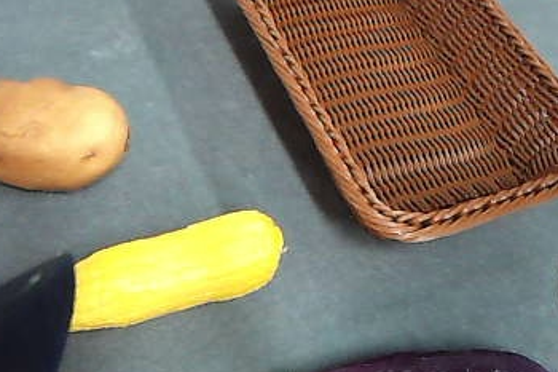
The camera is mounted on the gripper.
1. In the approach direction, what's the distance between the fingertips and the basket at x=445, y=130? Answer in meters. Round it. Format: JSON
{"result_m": 0.38}
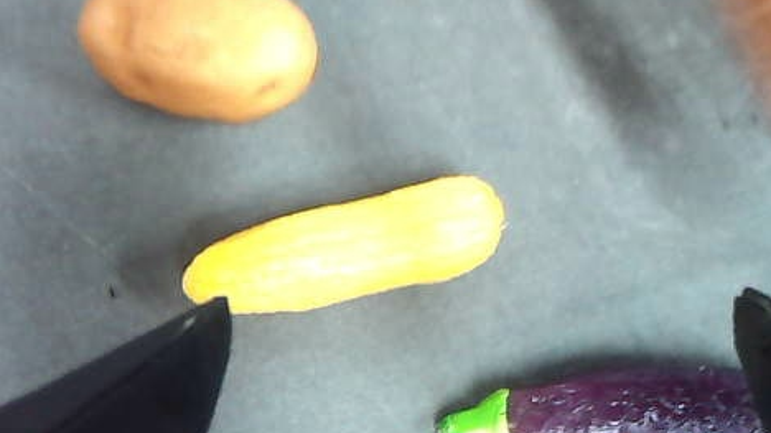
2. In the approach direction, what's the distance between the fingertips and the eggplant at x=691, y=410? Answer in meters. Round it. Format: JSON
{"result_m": 0.15}
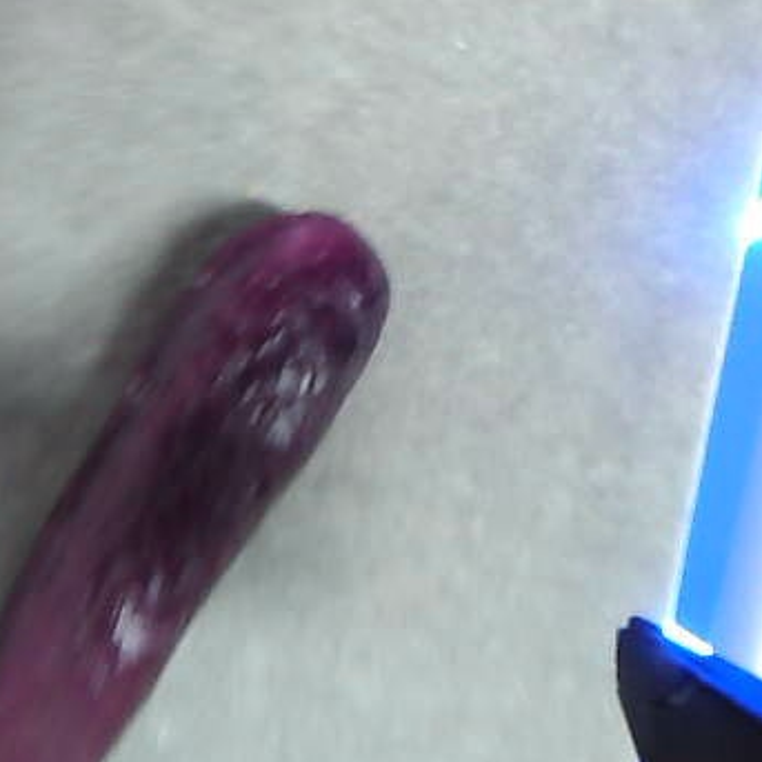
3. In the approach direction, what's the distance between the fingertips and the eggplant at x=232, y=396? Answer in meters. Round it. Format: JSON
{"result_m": 0.07}
